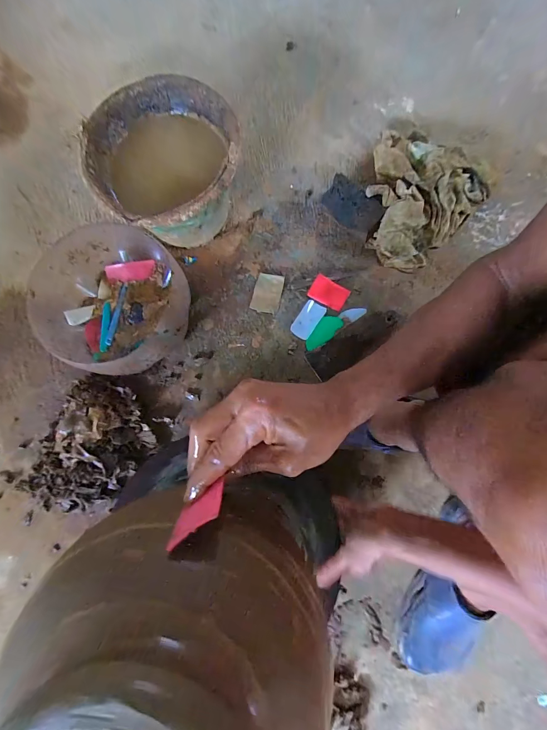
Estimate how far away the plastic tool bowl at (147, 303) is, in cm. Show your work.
Edges: (26, 298), (190, 298)
Physical size ≈ 30.3 cm
Size in pixels = 190 - 26 = 164 px
Focal length ≈ 310 px
Depth = focal length * physical size / size in pixels = 310 * 30.3 / 164 = 57.3 cm
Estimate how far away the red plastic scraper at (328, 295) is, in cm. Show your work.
Edges: (311, 284), (345, 303)
Physical size ≈ 7.6 cm
Size in pixels = sqrt((345 - 311)^2 + (303 - 284)^2) = 39 px
Depth = focal length * physical size / size in pixels = 310 * 7.6 / 39 = 60.4 cm
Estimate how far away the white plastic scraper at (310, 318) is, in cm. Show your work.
Edges: (319, 303), (296, 337)
Physical size ≈ 7.9 cm
Size in pixels = sqrt((319 - 296)^2 + (337 - 303)^2) = 41 px
Depth = focal length * physical size / size in pixels = 310 * 7.9 / 41 = 59.7 cm
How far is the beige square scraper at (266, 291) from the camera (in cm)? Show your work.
Edges: (272, 274), (261, 313)
Physical size ≈ 7.9 cm
Size in pixels = sqrt((272 - 261)^2 + (313 - 274)^2) = 41 px
Depth = focal length * physical size / size in pixels = 310 * 7.9 / 41 = 59.7 cm
